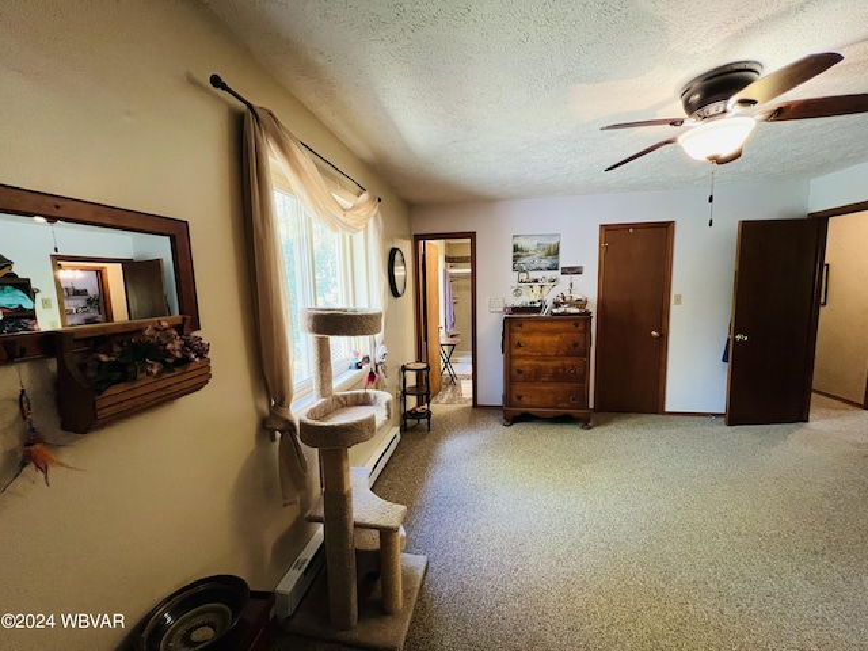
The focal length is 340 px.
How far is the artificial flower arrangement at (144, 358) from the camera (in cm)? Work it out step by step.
Endpoints: (85, 380), (200, 336)
Real span ≈ 30.4 cm
Span in the image = √((200 - 85)² + (380 - 336)²) = 123 px
Depth = focal length × real span / span in the image = 340 × 30.4 / 123 = 84.0 cm
